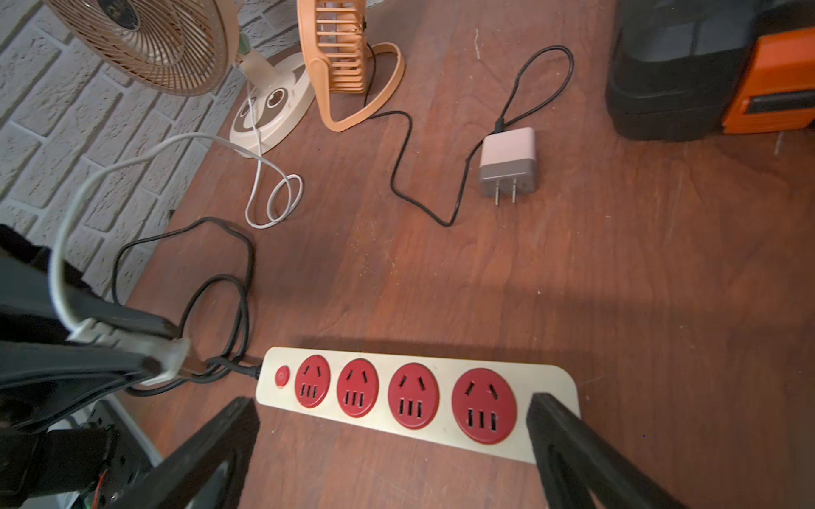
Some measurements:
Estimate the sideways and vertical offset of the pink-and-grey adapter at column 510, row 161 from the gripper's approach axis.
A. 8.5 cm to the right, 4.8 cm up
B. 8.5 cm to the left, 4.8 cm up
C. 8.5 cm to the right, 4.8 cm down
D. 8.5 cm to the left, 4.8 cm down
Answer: A.
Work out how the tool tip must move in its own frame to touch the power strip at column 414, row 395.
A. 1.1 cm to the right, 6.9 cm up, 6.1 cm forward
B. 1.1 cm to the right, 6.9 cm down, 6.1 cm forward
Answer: B.
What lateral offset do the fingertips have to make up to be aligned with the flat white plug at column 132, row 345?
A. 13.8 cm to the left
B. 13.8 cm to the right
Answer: A.
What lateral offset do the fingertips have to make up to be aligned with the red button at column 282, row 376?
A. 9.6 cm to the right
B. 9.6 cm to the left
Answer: B.
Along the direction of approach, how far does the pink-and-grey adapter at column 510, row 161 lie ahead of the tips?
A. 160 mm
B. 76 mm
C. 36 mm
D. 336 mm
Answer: A.
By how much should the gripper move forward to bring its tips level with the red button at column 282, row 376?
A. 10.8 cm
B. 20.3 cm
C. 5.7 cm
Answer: A.
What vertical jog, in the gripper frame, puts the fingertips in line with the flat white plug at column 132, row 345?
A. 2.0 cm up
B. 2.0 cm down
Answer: B.
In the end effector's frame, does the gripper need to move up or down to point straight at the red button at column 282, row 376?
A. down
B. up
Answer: A.
